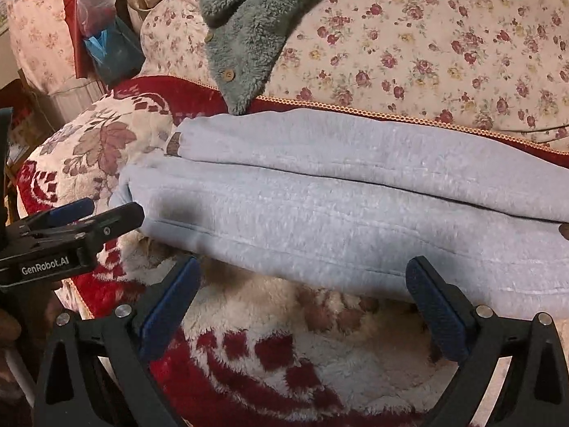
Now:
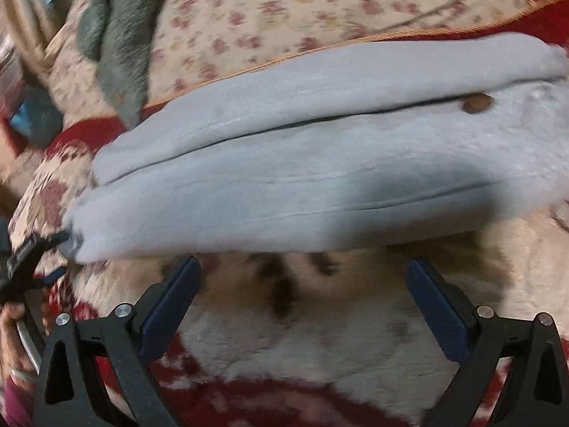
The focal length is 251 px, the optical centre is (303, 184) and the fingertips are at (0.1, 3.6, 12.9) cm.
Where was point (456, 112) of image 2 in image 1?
[558, 234]
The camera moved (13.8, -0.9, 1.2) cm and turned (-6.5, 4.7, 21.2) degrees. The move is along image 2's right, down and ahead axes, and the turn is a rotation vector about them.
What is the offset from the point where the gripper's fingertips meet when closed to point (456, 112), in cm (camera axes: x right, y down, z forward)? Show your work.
In image 1: (558, 234)
Lens distortion: too large to triangulate
Depth ≈ 15.4 cm
Right of the camera ≈ 11.2 cm
Down from the camera ≈ -5.3 cm
Offset = (right, down, depth) - fingertips = (11.2, -5.3, 15.4) - (0.1, 3.6, 12.9) = (11.1, -8.9, 2.5) cm
Between the fingers? no
